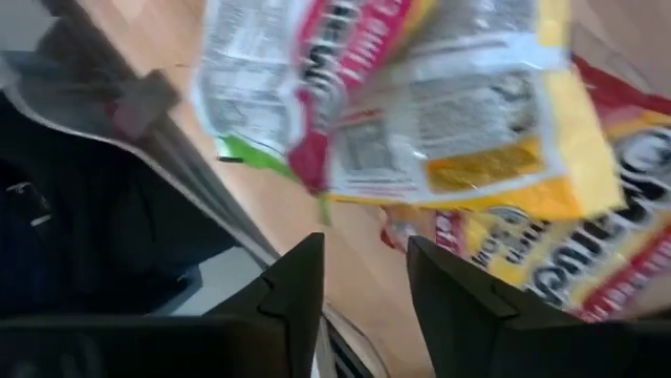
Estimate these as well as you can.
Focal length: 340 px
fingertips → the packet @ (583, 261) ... 8 cm.
